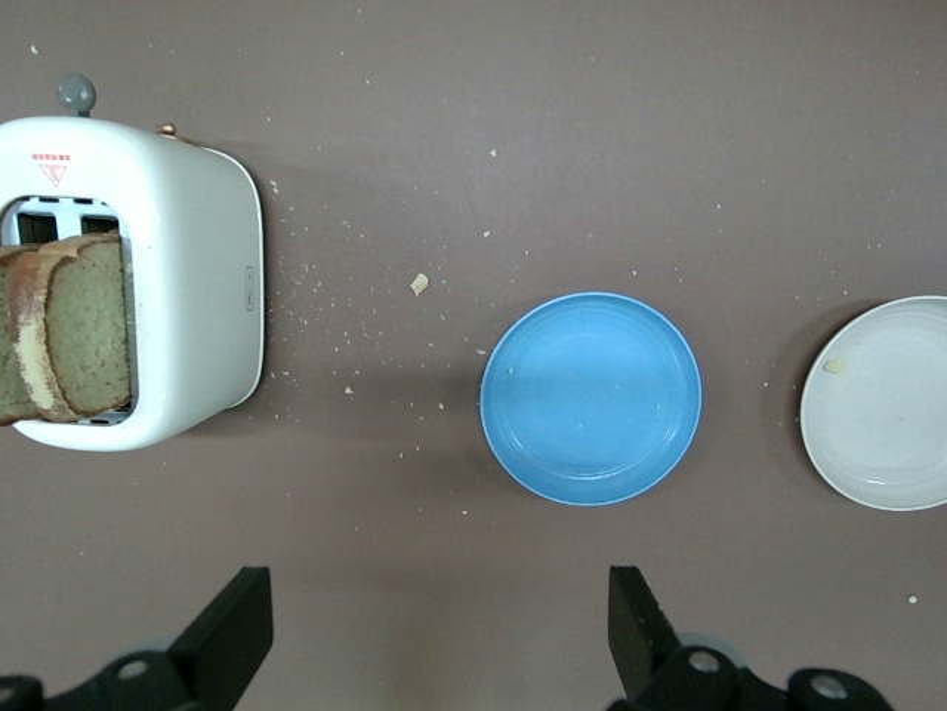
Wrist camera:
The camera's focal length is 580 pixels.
The hand-frame displacement from the fingertips to the white toaster located at <191, 295> is 0.189m left, 0.088m up and 0.239m forward.
To reach the blue plate located at <592, 396>, the hand has to go right.
In the pointing direction, the distance still to close between the jaws and the blue plate located at <592, 396> is 0.370m.
